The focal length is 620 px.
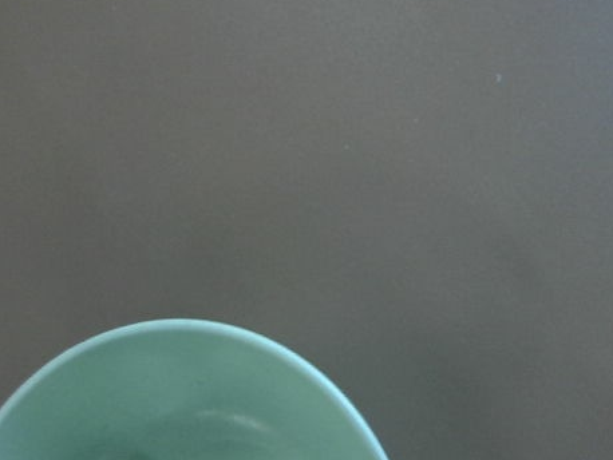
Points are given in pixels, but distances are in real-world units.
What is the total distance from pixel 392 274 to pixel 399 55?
0.287 ft

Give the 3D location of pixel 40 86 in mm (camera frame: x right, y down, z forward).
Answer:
(-115, -62, 273)

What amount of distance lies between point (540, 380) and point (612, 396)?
23mm

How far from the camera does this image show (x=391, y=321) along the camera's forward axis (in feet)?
0.73

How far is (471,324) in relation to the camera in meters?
0.22

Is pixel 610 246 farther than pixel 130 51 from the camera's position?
No

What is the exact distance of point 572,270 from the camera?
0.21 m

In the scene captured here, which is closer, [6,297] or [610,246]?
[610,246]

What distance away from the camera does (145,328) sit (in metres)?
0.18

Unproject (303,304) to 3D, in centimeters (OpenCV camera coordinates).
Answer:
(-0.1, 2.7, 23.0)

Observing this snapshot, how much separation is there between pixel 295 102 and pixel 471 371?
123 mm

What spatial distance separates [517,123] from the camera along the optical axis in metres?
0.23

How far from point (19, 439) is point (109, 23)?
0.579 feet

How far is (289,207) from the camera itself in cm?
23.8

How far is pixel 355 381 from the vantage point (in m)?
0.22

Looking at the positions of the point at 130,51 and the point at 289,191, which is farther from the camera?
the point at 130,51

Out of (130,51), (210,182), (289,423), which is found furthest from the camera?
(130,51)

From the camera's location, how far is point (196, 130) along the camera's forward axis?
0.832 ft

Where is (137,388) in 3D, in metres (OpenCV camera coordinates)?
(-0.051, 0.048, 0.191)

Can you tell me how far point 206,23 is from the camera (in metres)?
0.26

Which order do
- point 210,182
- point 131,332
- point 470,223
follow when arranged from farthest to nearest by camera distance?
point 210,182
point 470,223
point 131,332

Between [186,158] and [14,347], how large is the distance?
100mm

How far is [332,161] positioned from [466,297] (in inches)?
2.83
